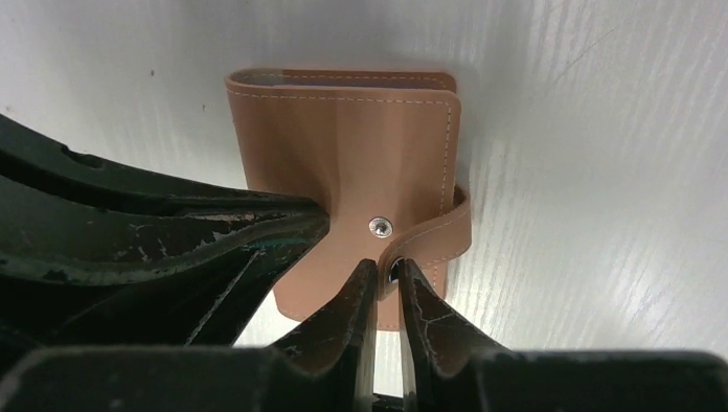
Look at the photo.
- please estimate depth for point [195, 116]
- 17.4 centimetres
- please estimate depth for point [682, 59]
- 12.9 centimetres
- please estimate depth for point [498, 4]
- 13.1 centimetres
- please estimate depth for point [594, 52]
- 13.3 centimetres
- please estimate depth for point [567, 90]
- 14.1 centimetres
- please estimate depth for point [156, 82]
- 17.0 centimetres
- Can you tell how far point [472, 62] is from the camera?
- 14.2 centimetres
